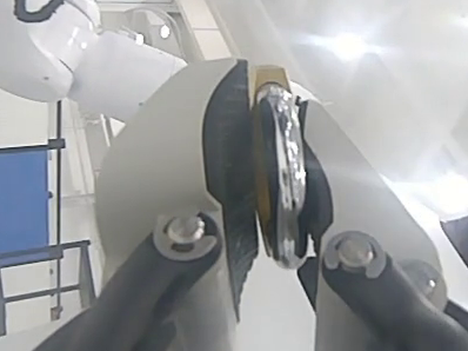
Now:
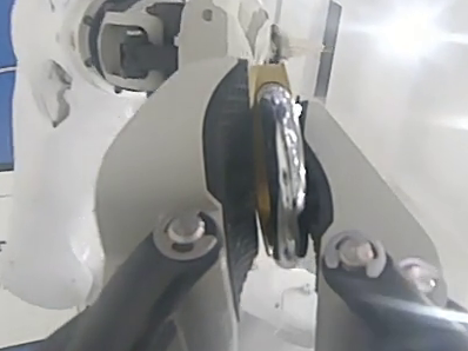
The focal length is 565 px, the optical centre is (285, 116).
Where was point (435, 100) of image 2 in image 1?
out of view
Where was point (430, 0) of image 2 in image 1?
out of view
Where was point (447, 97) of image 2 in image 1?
out of view
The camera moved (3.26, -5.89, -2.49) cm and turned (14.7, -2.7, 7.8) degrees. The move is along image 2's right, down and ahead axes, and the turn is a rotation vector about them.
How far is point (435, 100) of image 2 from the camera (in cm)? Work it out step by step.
Match in image 1: out of view, so can't triangulate
Depth by eye ≈ 534.6 cm
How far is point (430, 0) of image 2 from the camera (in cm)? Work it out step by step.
Match in image 1: out of view, so can't triangulate
Depth by eye ≈ 527.8 cm
